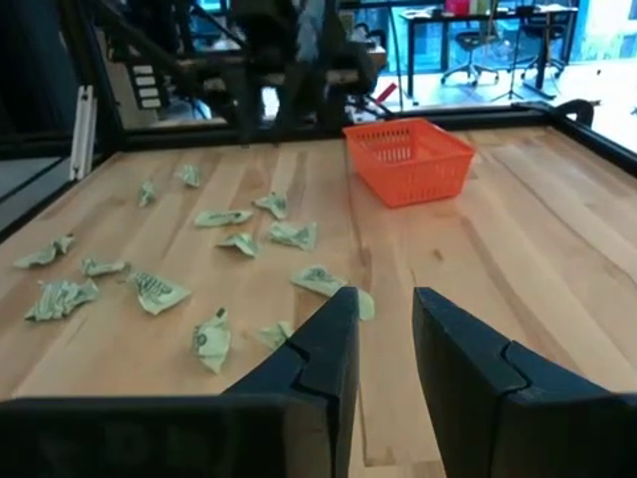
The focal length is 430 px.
Question: How far does the spot at (272, 229) lie from the point of view of this shot?
Answer: 45 centimetres

Question: Give the 3D distance separating the spot at (336, 141) and the spot at (219, 352).
Answer: 48 centimetres

Question: What depth would a depth sensor at the camera report for the spot at (47, 329)?
Answer: 35 centimetres

Question: Of the spot at (336, 141) and the spot at (219, 352), which lies nearer to the camera?
Answer: the spot at (219, 352)

Question: Is the spot at (486, 118) less than 31 centimetres out from the lens?
Answer: no

Question: which of the spot at (466, 76) and the spot at (635, 121) does the camera see from farther away
Answer: the spot at (466, 76)

Question: I'm wondering how far the spot at (486, 118) is from the spot at (47, 329).
Answer: 66 centimetres

